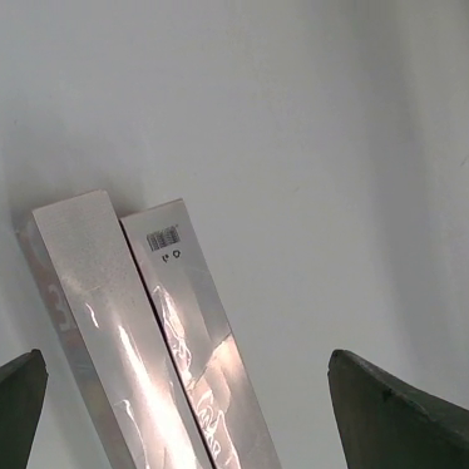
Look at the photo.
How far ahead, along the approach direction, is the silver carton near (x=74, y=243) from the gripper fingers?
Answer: roughly 9.9 centimeters
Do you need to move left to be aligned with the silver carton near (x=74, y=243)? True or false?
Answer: true
